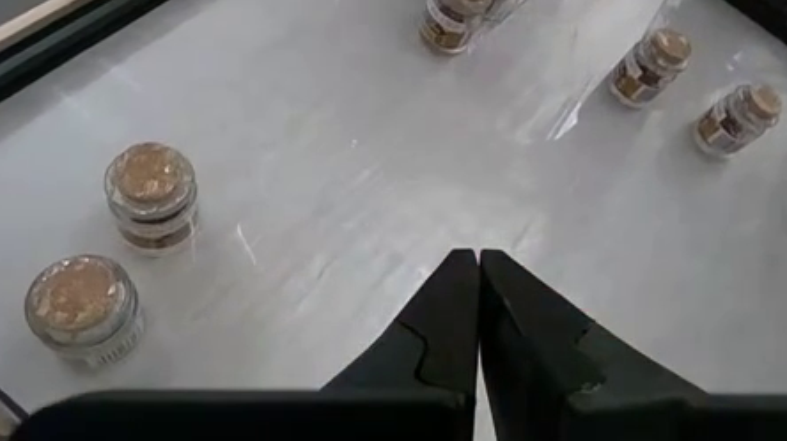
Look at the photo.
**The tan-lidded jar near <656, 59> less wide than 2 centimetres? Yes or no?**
No

